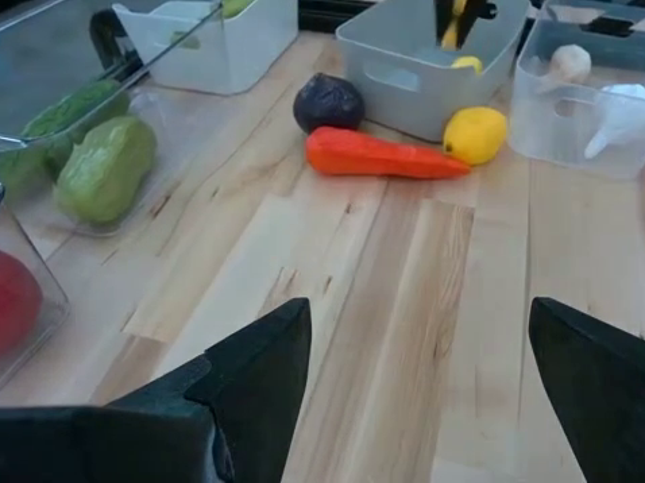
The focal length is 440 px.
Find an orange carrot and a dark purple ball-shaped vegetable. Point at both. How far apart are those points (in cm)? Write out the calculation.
Orange carrot: pixel (342, 151), depth ≈ 37.0 cm
Dark purple ball-shaped vegetable: pixel (329, 103), depth ≈ 38.7 cm
Gap across the image ≈ 4.9 cm
Depth gap = 38.7 - 37.0 = 1.7 cm
Total distance = √(gap across the image² + depth gap²) = √(4.9² + 1.7²) = 5.2 cm
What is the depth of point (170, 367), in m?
0.27
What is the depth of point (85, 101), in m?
0.40
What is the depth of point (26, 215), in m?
0.36
